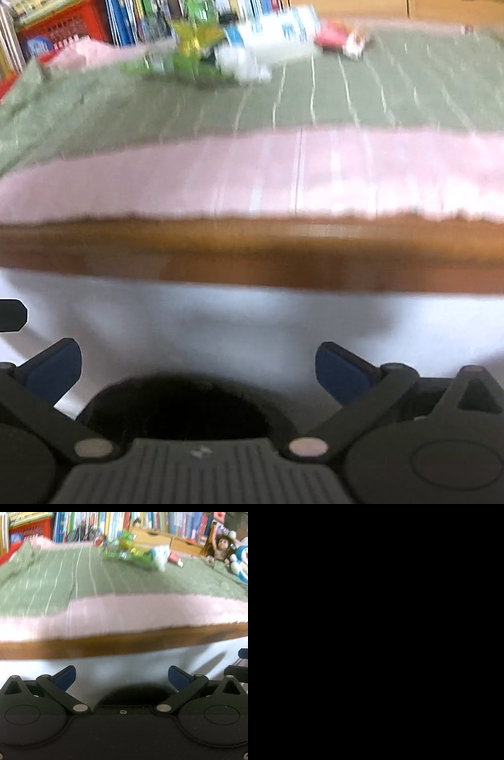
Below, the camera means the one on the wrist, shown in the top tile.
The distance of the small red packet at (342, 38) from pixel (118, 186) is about 30 cm.
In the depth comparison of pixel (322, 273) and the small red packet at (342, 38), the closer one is pixel (322, 273).
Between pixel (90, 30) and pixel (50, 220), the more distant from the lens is pixel (90, 30).
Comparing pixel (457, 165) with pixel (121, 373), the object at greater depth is pixel (121, 373).
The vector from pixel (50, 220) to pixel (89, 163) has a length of 6 cm.
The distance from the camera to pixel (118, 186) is 23 cm.
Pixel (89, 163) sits 26 cm from the camera.
